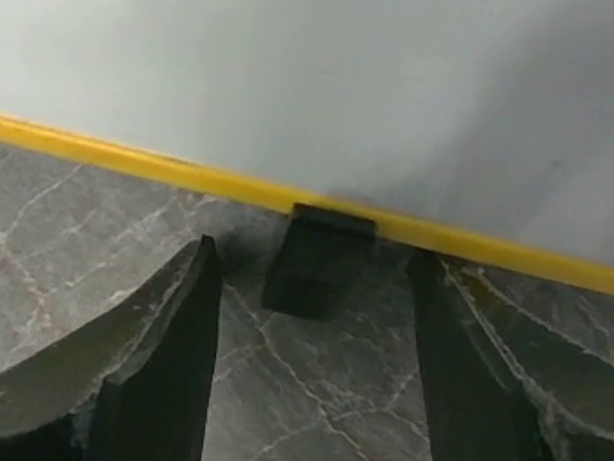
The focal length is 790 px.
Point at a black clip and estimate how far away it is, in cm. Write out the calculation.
Pixel: (316, 258)
Edges: (281, 248), (354, 280)
Size in the image = √((354 - 281)² + (280 - 248)²) = 80 px
Physical size ≈ 1.5 cm
Depth = focal length · physical size / size in the image = 790 · 1.5 / 80 = 14.8 cm
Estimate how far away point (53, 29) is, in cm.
14.3
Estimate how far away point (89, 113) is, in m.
0.15
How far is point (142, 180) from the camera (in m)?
0.15
